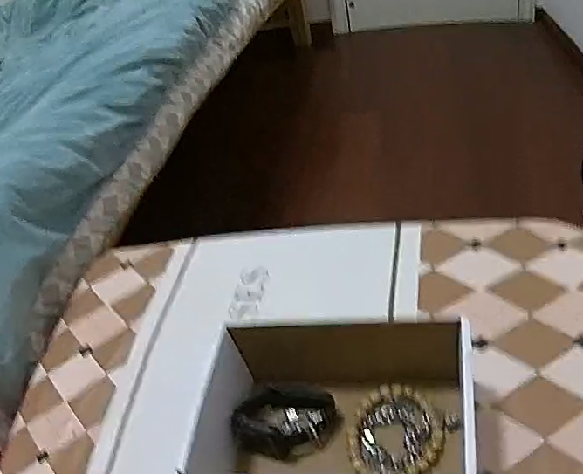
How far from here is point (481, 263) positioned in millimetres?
473

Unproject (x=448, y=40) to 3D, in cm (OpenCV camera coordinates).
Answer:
(61.7, -87.2, 216.4)

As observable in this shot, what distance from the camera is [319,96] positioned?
75.40 inches

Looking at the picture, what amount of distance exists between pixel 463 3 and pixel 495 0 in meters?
0.14

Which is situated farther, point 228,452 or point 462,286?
point 462,286

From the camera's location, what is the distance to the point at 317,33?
246.3cm

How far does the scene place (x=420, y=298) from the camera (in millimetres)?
457

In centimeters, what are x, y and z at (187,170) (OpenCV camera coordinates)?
(-33.8, -21.6, 169.6)

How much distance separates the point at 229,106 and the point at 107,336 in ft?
5.30

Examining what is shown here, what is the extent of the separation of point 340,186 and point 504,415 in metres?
1.11

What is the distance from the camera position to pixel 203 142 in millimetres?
1829

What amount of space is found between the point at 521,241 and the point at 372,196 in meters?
0.89

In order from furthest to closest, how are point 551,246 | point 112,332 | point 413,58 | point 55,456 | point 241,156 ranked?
point 413,58
point 241,156
point 112,332
point 551,246
point 55,456

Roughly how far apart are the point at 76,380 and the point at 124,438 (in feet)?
0.34

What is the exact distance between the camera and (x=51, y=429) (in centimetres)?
45.2

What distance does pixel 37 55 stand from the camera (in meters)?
1.38

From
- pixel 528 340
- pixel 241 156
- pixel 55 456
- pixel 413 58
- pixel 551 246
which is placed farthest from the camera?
pixel 413 58

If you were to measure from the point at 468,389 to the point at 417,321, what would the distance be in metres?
0.07

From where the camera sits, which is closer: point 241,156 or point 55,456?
point 55,456

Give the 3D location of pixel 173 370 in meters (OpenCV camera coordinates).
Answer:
(-0.109, 0.113, 0.467)

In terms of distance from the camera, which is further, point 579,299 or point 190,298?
point 190,298

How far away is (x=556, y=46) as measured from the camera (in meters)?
1.98

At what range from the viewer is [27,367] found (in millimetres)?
551
